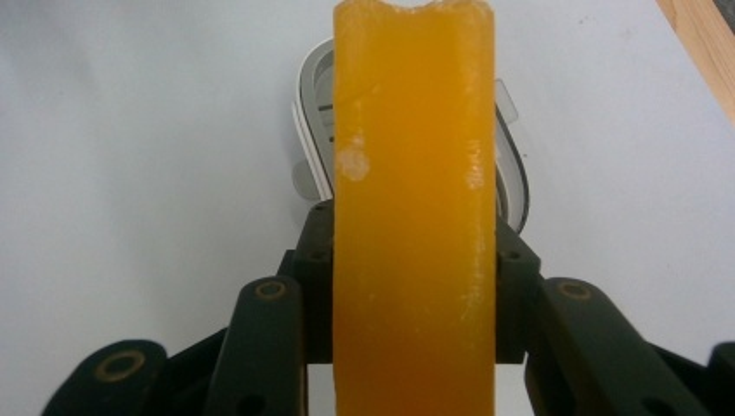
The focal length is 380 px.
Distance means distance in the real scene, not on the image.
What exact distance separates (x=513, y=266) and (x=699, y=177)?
23.1 centimetres

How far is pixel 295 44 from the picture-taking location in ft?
0.759

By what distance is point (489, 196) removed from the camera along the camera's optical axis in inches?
2.84

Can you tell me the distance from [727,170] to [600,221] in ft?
0.292

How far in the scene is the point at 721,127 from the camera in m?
0.234

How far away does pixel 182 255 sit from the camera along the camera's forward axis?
0.209 metres

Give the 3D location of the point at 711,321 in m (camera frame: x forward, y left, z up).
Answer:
(0.214, -0.197, -0.065)

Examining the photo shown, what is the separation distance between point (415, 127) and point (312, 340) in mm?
49

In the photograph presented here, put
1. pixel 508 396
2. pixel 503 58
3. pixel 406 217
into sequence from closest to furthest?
1. pixel 406 217
2. pixel 508 396
3. pixel 503 58

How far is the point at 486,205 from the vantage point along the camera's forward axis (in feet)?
0.234

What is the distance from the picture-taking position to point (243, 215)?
213 millimetres

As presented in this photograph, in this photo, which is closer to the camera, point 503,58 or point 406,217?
point 406,217

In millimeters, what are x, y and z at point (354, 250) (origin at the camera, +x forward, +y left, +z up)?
(72, 2, -8)

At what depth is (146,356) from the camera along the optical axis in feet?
0.190

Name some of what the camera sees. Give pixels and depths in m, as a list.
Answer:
- white dish (314, 122): 0.165 m
- orange block (415, 208): 0.070 m

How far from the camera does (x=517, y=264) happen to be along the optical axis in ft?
0.255

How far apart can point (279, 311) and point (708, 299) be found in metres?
0.262

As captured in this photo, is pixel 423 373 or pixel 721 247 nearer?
pixel 423 373
